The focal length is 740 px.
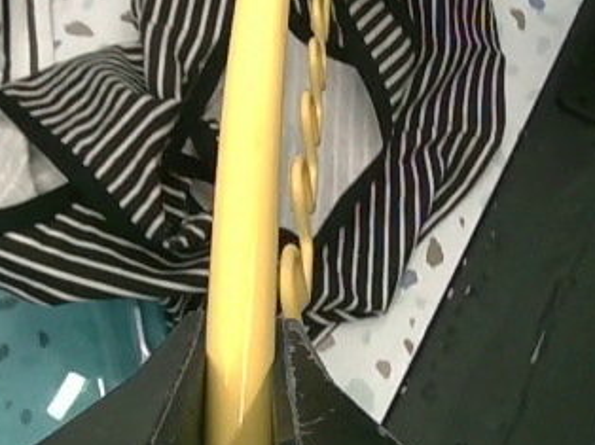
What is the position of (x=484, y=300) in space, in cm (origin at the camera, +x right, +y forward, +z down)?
(11.5, 45.8, 4.8)

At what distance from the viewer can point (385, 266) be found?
0.446m

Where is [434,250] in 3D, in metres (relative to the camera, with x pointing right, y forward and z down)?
(0.087, 0.470, 0.018)

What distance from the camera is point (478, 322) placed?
1.482ft

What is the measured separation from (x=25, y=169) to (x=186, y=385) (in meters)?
0.284

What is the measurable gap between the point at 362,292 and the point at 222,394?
1.077 feet

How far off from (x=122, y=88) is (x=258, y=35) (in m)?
0.237

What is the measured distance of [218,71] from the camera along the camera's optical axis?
414 mm

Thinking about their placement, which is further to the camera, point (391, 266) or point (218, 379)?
point (391, 266)

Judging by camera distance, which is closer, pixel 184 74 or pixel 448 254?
pixel 184 74

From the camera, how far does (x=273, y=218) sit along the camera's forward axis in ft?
0.423

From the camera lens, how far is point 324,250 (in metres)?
0.434

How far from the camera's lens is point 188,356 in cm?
11.2

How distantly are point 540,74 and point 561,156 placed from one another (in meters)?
0.067

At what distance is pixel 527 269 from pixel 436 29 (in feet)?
0.565

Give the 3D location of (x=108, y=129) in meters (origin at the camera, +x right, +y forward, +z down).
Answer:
(-0.091, 0.354, -0.045)

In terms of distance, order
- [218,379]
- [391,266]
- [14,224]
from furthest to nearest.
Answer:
[391,266], [14,224], [218,379]

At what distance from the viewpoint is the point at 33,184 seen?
35.5 centimetres

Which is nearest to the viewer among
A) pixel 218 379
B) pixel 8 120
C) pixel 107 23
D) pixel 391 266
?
pixel 218 379

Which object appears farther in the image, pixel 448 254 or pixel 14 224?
pixel 448 254

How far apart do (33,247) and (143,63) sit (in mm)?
114

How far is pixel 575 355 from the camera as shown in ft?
1.464

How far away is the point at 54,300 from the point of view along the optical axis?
34.0 centimetres
